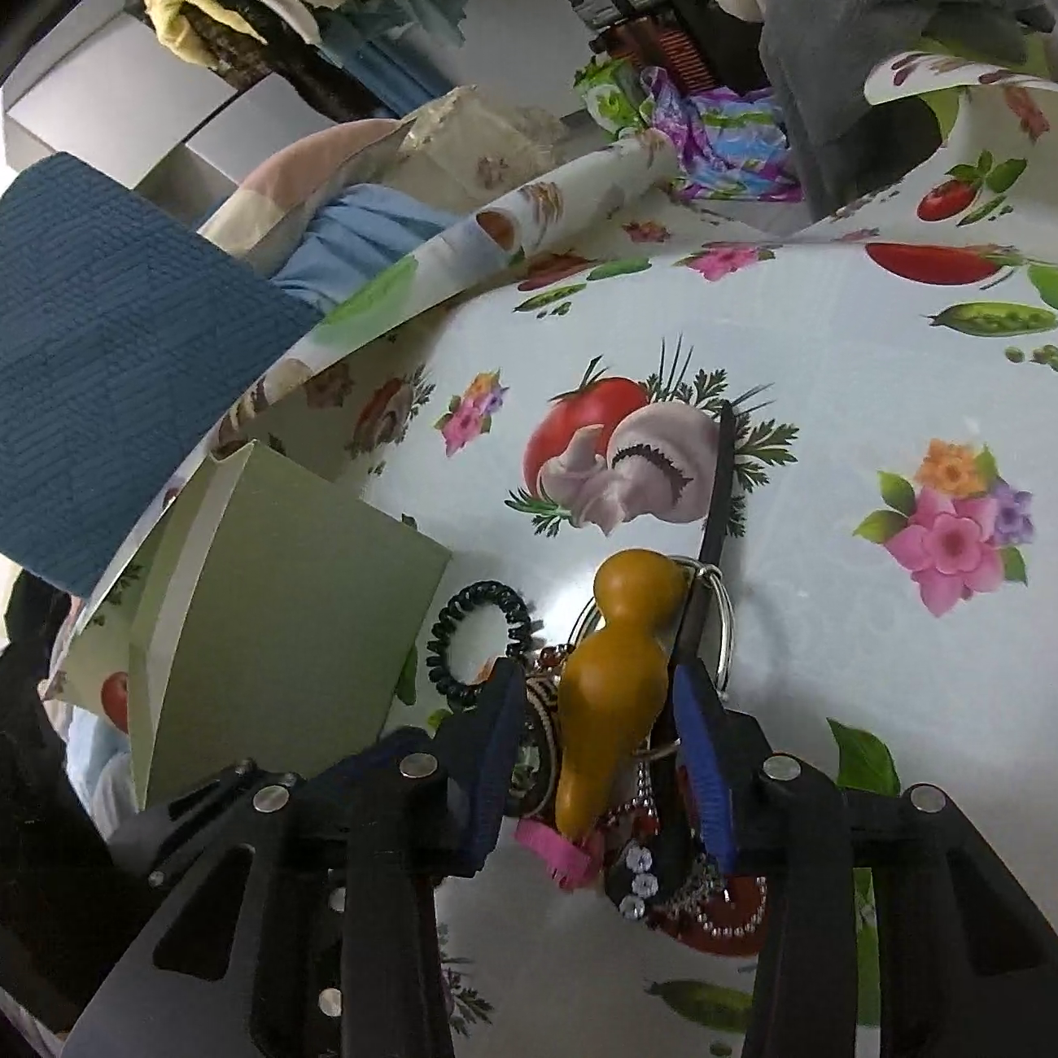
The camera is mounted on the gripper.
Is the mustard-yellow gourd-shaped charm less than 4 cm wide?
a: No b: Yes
b

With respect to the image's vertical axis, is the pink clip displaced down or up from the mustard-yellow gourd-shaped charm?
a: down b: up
a

